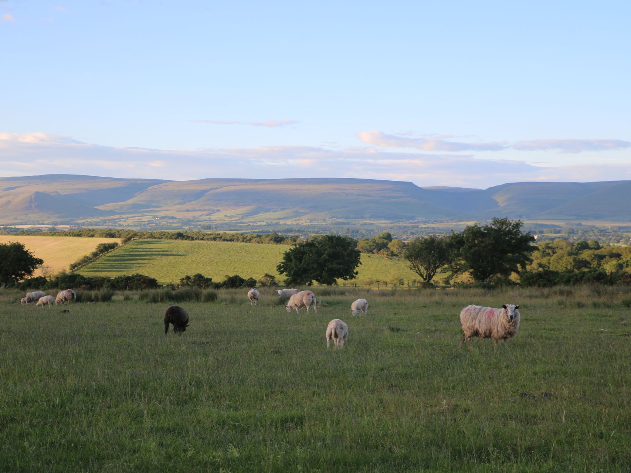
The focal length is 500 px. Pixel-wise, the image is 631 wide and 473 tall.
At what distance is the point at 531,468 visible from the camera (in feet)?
19.9

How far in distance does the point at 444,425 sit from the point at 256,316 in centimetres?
1663

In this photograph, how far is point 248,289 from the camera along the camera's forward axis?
40.0m

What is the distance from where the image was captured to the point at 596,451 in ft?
21.6

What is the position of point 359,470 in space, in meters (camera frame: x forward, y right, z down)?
(6.03, 0.52, 2.80)

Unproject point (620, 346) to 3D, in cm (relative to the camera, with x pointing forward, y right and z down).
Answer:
(1415, 844, 305)

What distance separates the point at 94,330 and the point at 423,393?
13.0 meters

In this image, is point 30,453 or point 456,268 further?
point 456,268

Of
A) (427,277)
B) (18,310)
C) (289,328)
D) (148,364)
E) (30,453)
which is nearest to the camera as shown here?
(30,453)

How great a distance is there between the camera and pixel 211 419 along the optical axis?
778 cm

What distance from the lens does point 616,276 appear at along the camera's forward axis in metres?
34.5

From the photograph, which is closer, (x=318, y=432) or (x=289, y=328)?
(x=318, y=432)

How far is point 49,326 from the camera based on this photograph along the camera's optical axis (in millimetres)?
18816

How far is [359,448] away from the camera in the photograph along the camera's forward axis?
265 inches

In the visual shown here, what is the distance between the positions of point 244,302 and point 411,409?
2376cm

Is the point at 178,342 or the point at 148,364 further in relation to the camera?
the point at 178,342

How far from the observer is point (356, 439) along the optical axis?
23.0 feet

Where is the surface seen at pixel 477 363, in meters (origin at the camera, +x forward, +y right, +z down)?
(12.28, 3.91, 3.07)

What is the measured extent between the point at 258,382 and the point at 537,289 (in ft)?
88.4

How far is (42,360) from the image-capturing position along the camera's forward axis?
38.8 ft

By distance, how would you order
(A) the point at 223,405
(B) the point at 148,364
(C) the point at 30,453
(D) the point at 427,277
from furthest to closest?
(D) the point at 427,277
(B) the point at 148,364
(A) the point at 223,405
(C) the point at 30,453

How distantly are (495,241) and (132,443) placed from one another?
1625 inches

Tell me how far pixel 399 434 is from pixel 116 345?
33.8 feet
